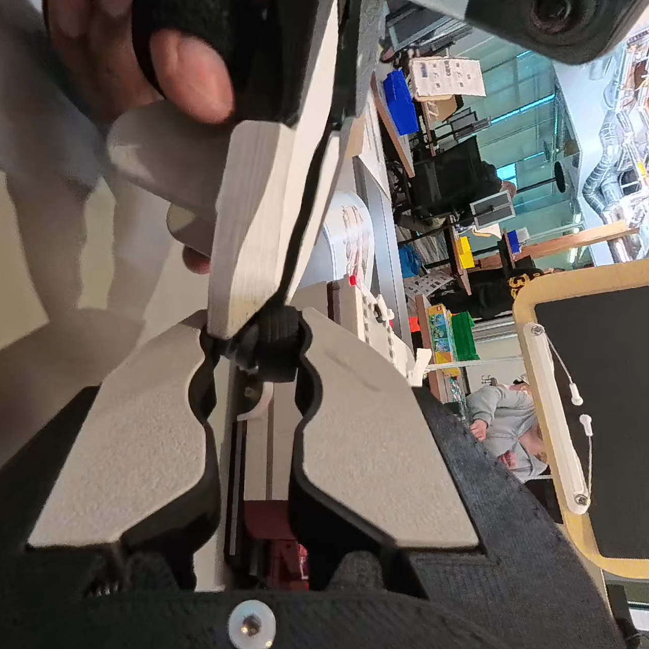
- So how far is point column 44, row 304 from point column 38, row 550?
A: 0.218 m
B: 0.449 m
C: 0.106 m
- C
- Estimate depth: point column 44, row 304.
A: 0.213 m
B: 0.133 m
- B
- What's the camera's distance to point column 217, row 327?
A: 0.196 m
B: 0.110 m
- B
